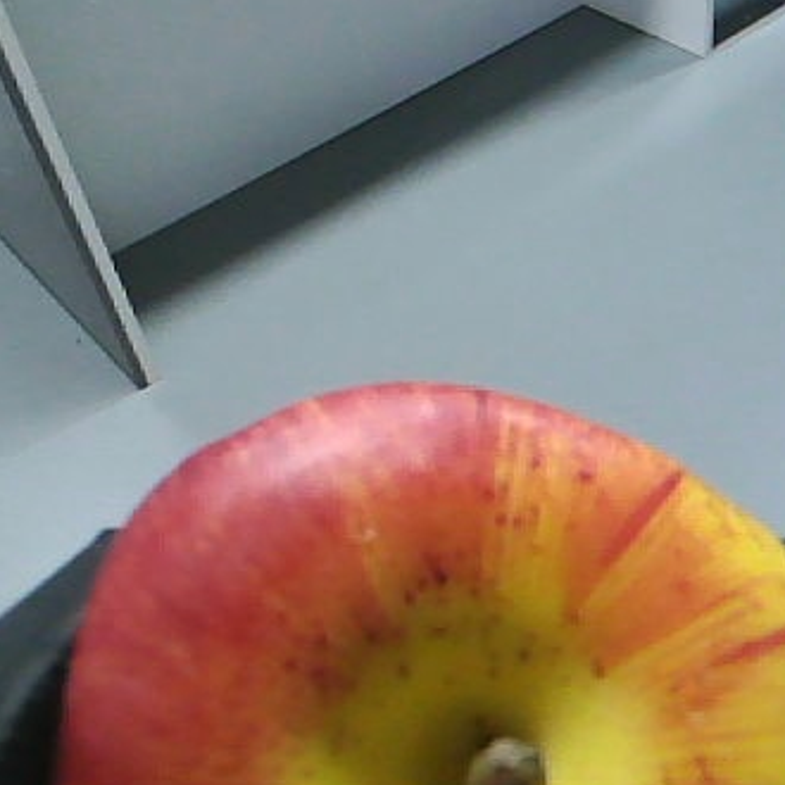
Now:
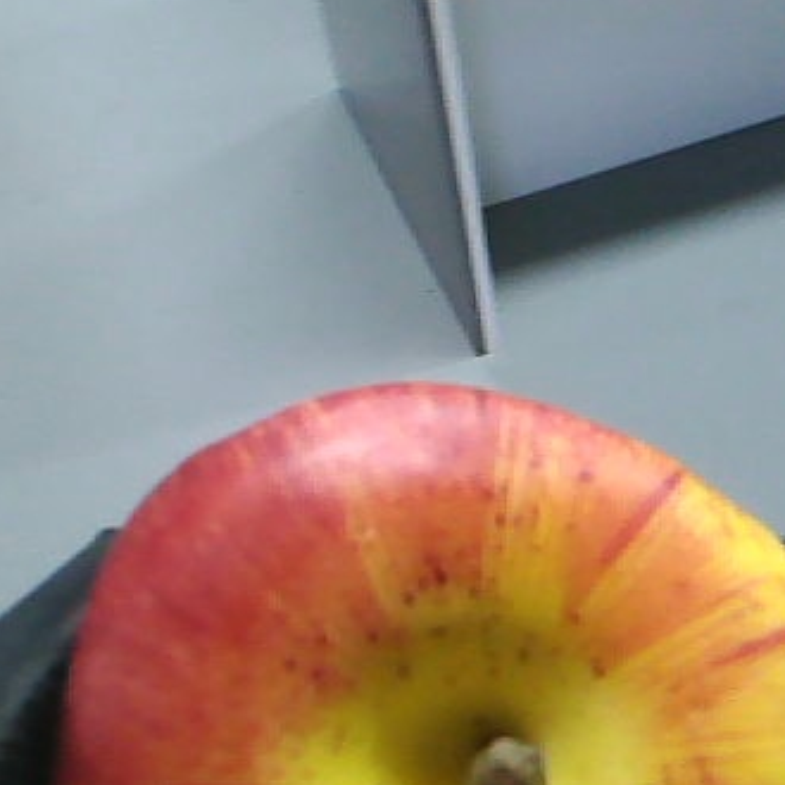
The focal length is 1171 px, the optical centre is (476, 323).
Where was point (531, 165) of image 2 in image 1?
[154, 201]
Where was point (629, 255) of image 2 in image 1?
[267, 265]
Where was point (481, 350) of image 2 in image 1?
[143, 383]
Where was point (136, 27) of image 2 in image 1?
out of view
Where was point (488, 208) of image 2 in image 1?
[121, 251]
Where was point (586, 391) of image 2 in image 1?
[252, 395]
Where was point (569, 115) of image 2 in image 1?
[179, 146]
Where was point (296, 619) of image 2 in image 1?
moved
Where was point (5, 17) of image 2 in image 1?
out of view
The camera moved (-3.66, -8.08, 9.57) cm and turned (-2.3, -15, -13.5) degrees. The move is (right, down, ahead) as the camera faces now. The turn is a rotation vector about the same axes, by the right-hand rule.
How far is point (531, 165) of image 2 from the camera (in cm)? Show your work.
In image 1: (154, 201)
Lens distortion: small
Corrected for the turn = (154, 201) rotated by (2.3, 15, 13.5) degrees = (506, 124)
Parallax in y = 124 - 165 = -41 px
Pixels from centre = 124 - 323 = -199 px
Depth = (focal length * move down - pixels from centre * move ahead) / parallax = (1171 * (-8.08) - (-199) * 9.57) / (-41) = (-9461.68 - (-1904.43)) / (-41) = -7557.25 / (-41) = 184.3 cm
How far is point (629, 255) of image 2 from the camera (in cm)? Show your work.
In image 1: (267, 265)
Lens distortion: small
Corrected for the turn = (267, 265) rotated by (2.3, 15, 13.5) degrees = (598, 208)
Parallax in y = 208 - 255 = -47 px
Pixels from centre = 208 - 323 = -115 px
Depth = (focal length * move down - pixels from centre * move ahead) / parallax = (1171 * (-8.08) - (-115) * 9.57) / (-47) = (-9461.68 - (-1100.55)) / (-47) = -8361.13 / (-47) = 177.9 cm
